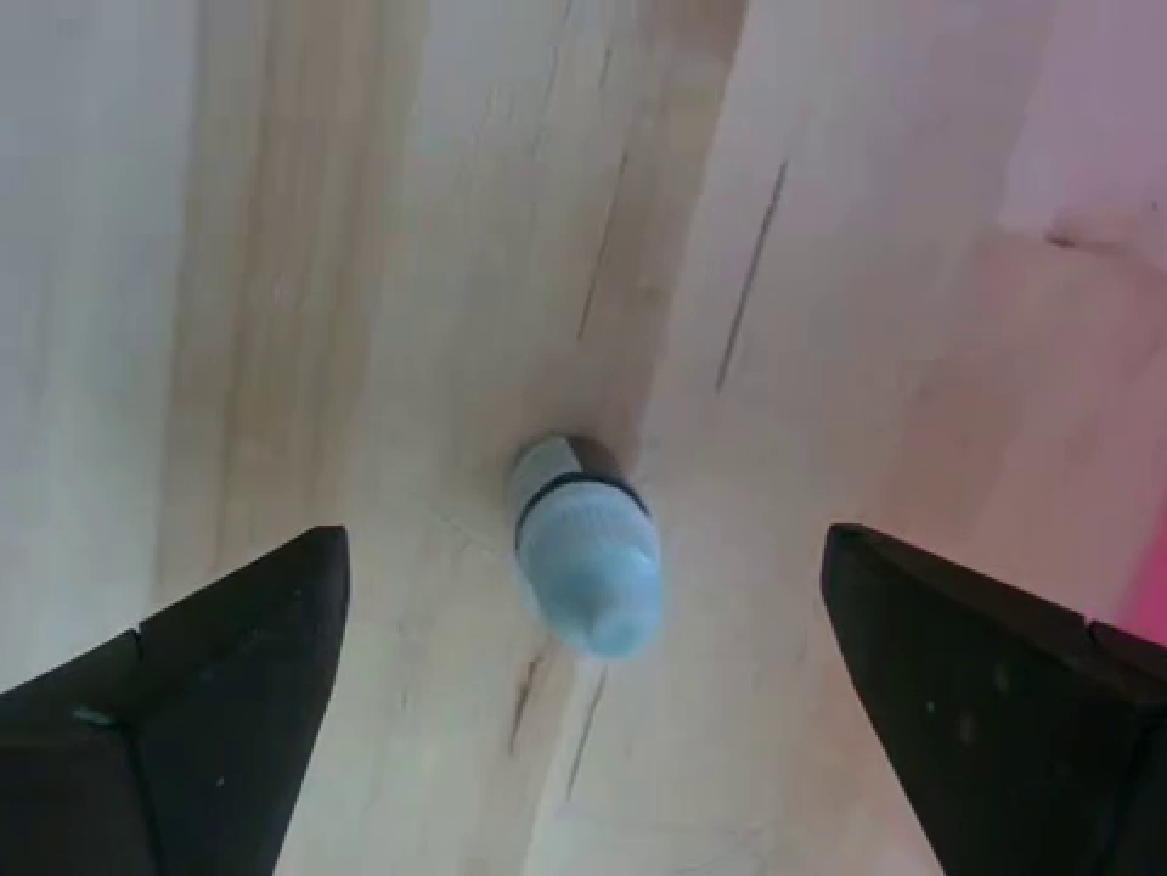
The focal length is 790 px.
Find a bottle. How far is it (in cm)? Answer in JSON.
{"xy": [587, 536], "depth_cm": 9.5}
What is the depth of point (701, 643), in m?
0.134
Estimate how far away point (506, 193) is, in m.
0.114
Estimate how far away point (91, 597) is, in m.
0.124
